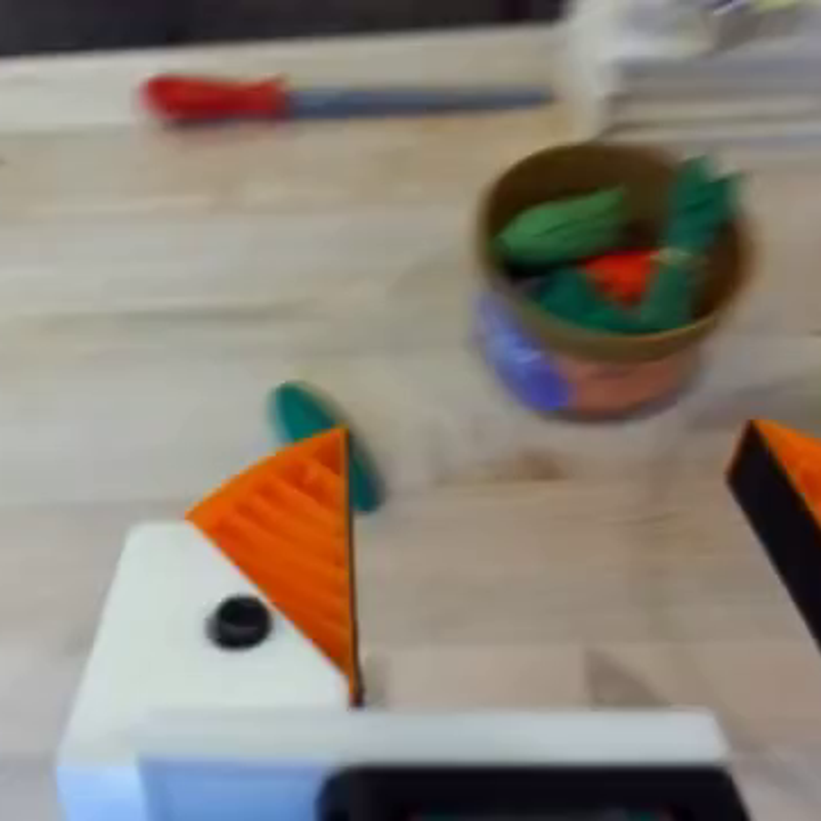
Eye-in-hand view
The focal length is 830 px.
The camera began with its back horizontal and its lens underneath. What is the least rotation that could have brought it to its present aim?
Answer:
About 30°
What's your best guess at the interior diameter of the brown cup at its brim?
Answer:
About 130 millimeters
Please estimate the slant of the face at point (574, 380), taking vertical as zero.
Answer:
About 6°
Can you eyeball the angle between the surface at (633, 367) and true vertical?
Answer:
About 5°
